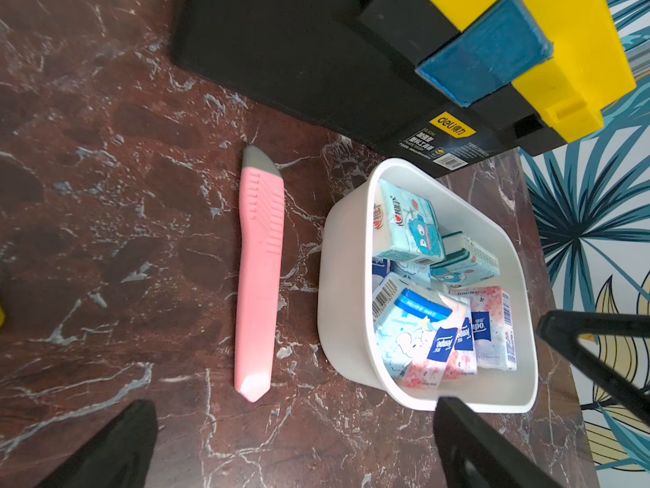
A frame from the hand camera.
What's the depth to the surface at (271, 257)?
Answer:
20.0 centimetres from the camera.
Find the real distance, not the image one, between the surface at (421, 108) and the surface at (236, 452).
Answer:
Looks like 27.3 centimetres.
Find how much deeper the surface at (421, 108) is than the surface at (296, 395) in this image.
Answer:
It's 5.3 centimetres deeper.
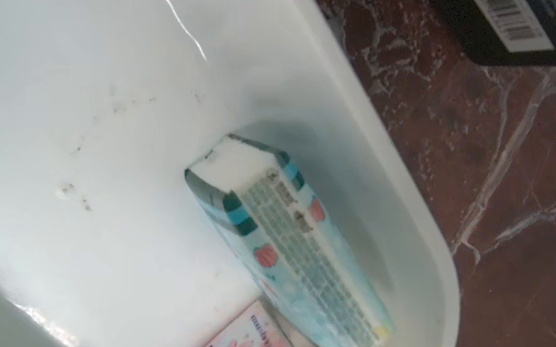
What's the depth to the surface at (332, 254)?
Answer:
13.3 centimetres from the camera.
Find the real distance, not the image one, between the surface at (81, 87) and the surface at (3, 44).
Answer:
Looks like 2.4 centimetres.
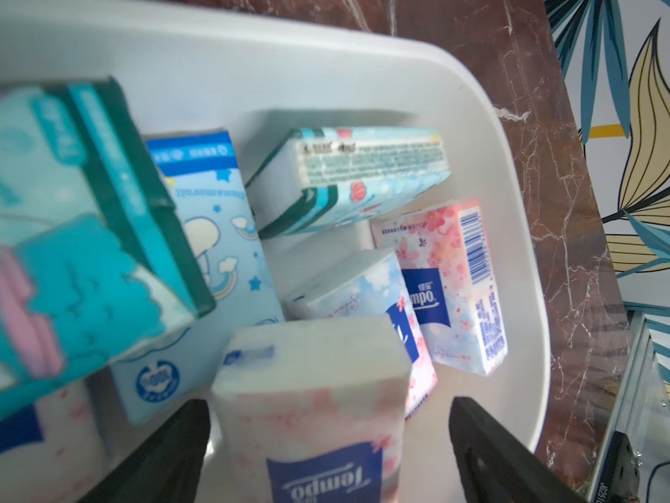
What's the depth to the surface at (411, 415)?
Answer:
13.1 centimetres from the camera.
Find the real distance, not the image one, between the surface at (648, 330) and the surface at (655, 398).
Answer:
Looks like 9.8 centimetres.
